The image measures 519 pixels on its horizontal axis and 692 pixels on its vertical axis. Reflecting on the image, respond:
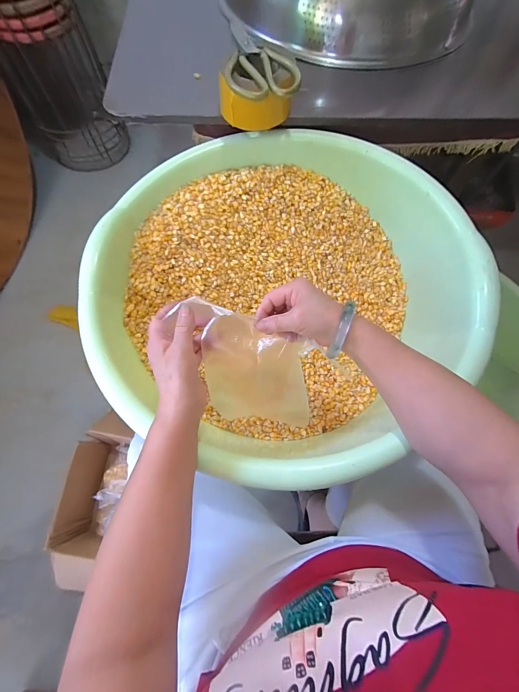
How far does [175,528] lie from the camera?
28.1cm

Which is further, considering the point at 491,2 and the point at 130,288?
the point at 491,2

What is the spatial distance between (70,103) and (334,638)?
159.0cm

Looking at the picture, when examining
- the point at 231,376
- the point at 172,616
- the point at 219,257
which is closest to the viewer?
the point at 172,616

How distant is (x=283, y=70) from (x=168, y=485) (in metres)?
0.598

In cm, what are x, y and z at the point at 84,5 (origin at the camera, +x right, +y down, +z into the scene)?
(-62.7, -121.8, 104.4)

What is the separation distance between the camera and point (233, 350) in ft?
1.160

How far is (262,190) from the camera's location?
21.35 inches

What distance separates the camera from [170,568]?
26.7 centimetres

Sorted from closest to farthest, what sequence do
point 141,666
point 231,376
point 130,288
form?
point 141,666
point 231,376
point 130,288

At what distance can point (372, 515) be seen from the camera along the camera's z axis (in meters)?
0.426

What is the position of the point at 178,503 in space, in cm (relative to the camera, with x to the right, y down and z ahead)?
(-8.1, 15.6, 29.0)

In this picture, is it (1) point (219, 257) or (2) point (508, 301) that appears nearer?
(1) point (219, 257)

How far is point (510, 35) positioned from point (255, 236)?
1.499 m

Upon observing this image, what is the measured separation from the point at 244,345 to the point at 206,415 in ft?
0.578

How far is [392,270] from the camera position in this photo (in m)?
0.556

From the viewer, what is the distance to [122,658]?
217 mm

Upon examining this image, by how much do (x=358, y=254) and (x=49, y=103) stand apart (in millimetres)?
1292

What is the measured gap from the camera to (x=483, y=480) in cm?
26.2

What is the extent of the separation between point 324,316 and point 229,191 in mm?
352

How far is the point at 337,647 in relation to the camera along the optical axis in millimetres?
189

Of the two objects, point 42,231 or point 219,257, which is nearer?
point 219,257

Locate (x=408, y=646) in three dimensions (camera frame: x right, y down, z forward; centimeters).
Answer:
(9.0, 18.2, 17.7)
